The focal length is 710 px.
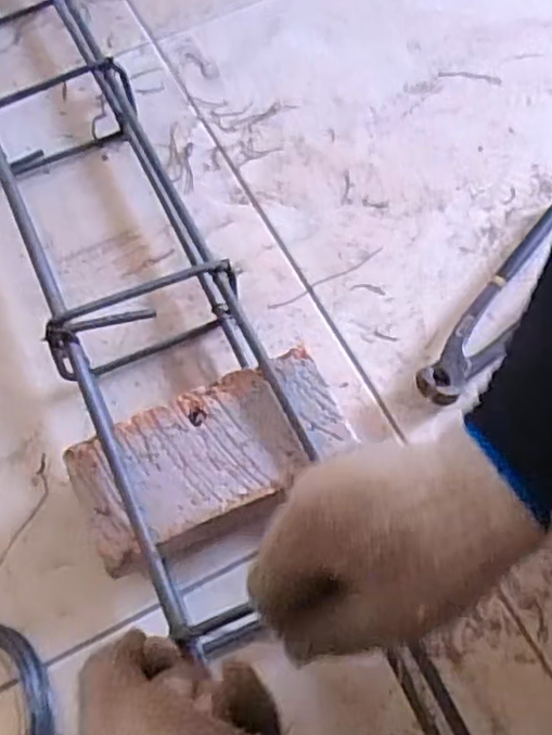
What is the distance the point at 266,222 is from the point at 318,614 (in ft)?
1.23

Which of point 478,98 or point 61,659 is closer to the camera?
point 61,659

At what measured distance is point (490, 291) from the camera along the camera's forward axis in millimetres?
565

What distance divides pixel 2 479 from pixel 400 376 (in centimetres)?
30.7

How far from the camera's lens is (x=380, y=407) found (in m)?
0.54

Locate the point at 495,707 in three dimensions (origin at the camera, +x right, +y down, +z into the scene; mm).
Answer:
(134, 207, 451)

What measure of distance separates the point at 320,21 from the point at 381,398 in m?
0.42

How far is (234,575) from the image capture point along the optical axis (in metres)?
0.49

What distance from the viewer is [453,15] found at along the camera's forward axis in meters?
0.71

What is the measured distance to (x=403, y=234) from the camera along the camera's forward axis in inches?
23.74

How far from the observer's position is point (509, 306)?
1.849ft

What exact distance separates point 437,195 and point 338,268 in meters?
0.12

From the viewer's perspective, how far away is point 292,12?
723 millimetres

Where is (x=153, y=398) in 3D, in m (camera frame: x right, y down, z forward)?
(-0.096, 0.022, 0.550)

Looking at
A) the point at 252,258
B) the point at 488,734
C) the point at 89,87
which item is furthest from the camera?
the point at 89,87

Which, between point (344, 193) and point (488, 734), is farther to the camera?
point (344, 193)

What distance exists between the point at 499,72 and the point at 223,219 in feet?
1.04

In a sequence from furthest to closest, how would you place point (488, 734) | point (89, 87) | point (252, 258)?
point (89, 87) → point (252, 258) → point (488, 734)

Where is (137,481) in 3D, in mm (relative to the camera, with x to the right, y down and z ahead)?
(-88, 70, 448)

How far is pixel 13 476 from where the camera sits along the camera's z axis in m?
0.52

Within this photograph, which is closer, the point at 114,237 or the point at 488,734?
the point at 488,734

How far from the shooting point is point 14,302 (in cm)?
58.5

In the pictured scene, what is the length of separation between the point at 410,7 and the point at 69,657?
676 mm
